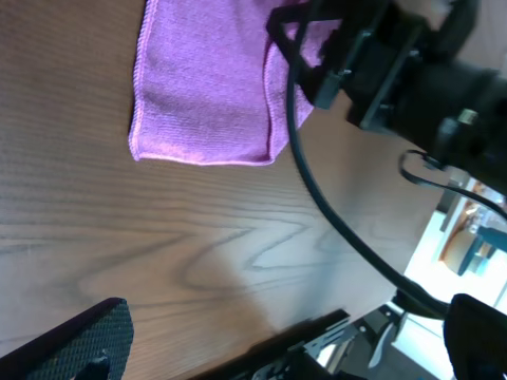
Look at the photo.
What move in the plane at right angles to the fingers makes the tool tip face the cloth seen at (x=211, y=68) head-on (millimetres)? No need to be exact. 52 left, 42 up
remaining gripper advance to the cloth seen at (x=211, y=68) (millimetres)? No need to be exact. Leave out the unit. 199
